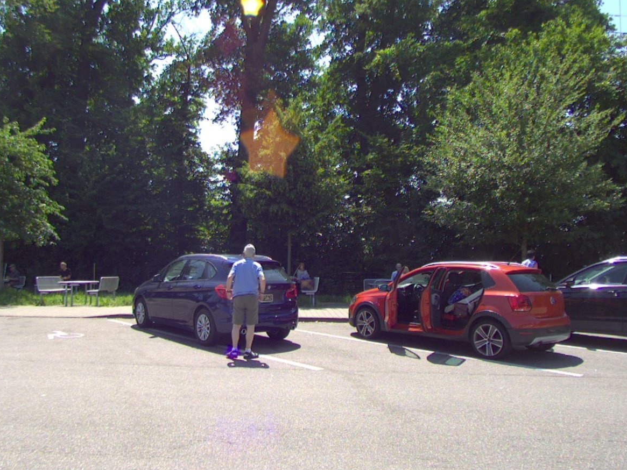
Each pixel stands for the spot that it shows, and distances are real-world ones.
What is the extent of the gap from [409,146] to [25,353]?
22.9m

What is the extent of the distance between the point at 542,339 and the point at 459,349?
125 centimetres

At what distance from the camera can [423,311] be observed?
8870mm

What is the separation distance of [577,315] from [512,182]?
872cm

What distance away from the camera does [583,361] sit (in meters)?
8.60

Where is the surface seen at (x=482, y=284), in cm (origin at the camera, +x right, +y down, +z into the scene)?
(274, 80, 939)

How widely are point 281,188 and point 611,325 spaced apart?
10137 mm

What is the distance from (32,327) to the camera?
1043 centimetres

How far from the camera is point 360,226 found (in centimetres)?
2568

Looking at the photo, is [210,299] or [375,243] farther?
[375,243]

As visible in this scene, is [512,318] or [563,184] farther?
[563,184]

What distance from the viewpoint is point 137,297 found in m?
11.3

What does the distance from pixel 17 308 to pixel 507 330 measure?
12.4 meters

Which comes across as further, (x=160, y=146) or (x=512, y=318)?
(x=160, y=146)

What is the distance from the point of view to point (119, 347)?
27.8 ft

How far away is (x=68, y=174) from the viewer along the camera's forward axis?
25.3 meters

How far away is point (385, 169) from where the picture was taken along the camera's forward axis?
26.2 meters

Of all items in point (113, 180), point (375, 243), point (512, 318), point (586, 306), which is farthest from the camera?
point (375, 243)

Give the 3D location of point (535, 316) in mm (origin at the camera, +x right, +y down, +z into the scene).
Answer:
(3252, 1186, 8567)

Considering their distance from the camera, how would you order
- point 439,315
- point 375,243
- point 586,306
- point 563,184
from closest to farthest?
1. point 439,315
2. point 586,306
3. point 563,184
4. point 375,243

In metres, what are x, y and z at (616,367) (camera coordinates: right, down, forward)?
(4.19, 1.81, 8.22)

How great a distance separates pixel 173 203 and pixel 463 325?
20.4 meters

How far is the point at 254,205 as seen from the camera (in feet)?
60.9
